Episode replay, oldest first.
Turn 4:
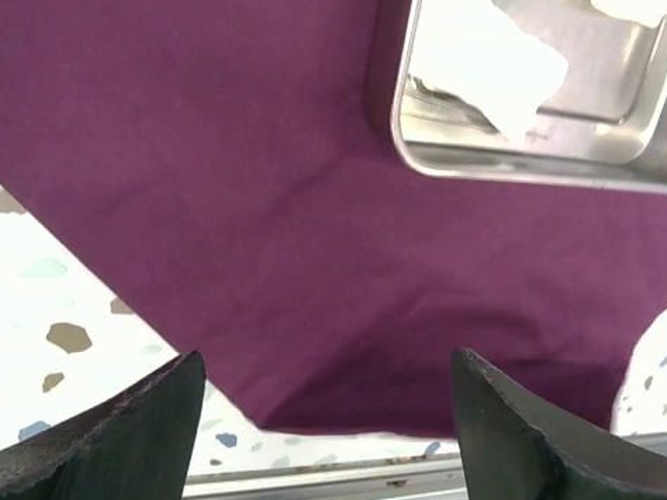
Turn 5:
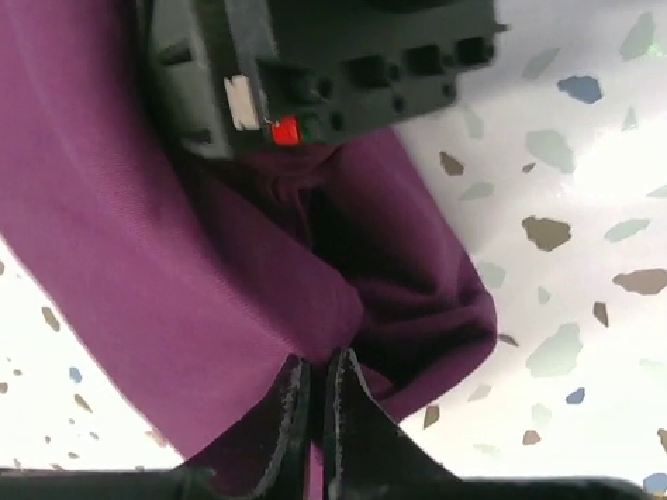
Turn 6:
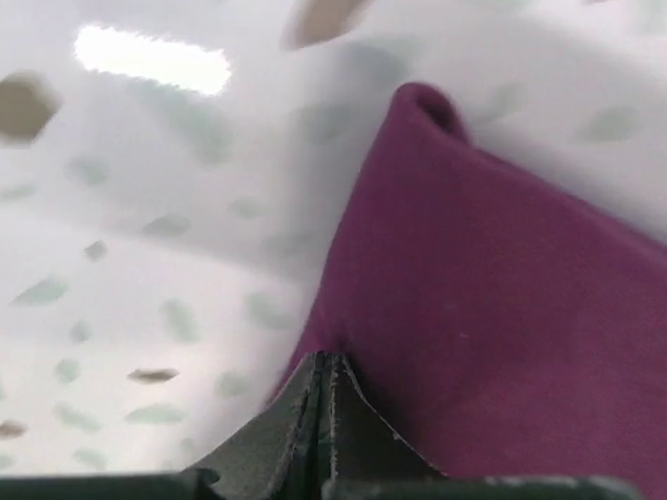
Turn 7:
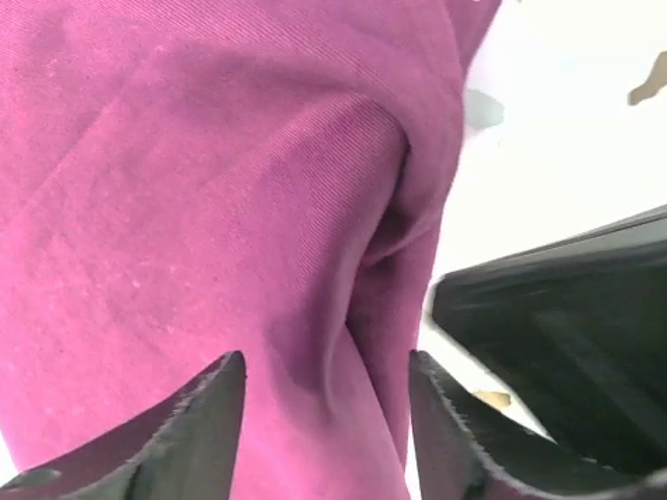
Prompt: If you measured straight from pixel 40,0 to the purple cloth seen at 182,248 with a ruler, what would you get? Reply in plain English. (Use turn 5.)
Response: About 6.3 cm apart.

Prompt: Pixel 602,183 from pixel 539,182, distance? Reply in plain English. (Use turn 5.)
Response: I get 2.4 cm.

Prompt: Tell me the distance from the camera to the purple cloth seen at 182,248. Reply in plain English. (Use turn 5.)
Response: The purple cloth seen at 182,248 sits about 14.0 cm away.

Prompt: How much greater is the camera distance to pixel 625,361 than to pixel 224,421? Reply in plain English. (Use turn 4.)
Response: Roughly 14.2 cm.

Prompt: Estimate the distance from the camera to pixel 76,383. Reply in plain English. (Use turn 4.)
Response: About 28.0 cm from the camera.

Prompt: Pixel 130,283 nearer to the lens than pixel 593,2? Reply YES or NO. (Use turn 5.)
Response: YES

